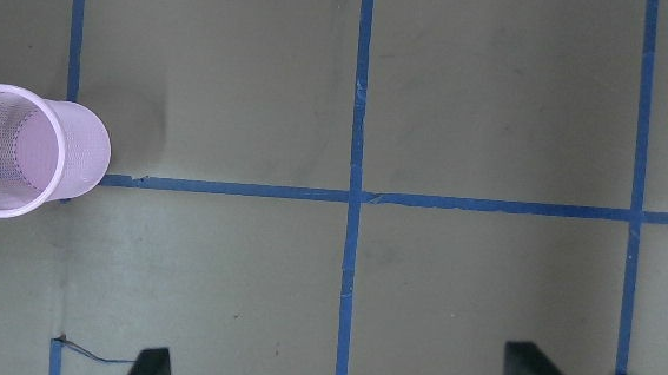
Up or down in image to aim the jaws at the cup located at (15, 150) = Up
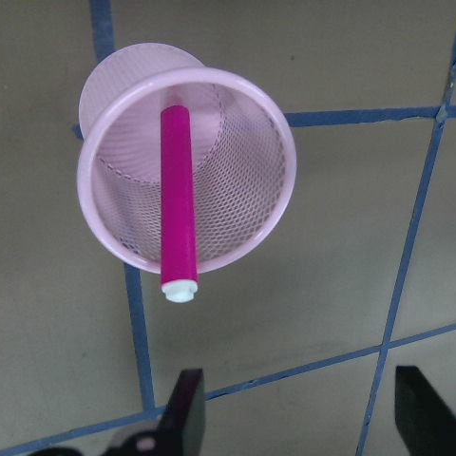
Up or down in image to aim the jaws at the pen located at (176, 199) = Up
